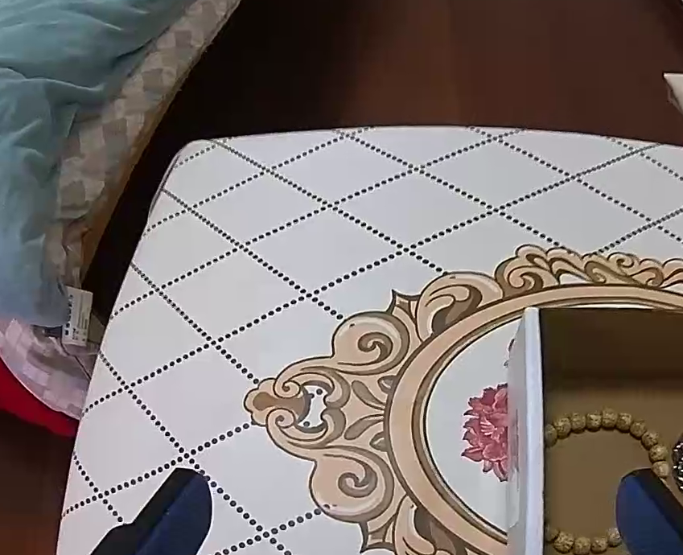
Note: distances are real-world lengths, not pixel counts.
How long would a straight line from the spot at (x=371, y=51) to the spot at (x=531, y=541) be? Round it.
around 126cm
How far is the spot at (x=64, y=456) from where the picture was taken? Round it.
around 75cm
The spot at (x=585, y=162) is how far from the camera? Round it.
around 31cm
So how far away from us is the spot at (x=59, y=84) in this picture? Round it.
around 37cm
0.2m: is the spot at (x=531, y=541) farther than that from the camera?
no
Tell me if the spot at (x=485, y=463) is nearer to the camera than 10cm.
no
